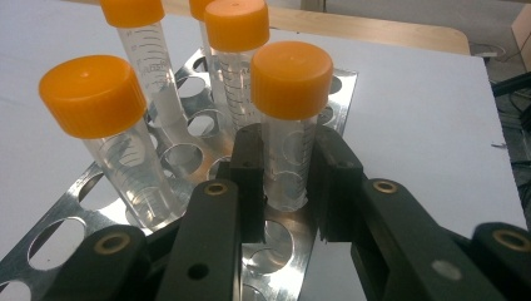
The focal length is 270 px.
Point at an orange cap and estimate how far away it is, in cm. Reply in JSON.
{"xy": [89, 88], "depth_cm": 6.1}
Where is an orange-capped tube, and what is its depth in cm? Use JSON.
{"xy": [307, 80], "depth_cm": 5.5}
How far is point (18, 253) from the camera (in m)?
0.095
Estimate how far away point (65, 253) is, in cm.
16.9
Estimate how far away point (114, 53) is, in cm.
31.5
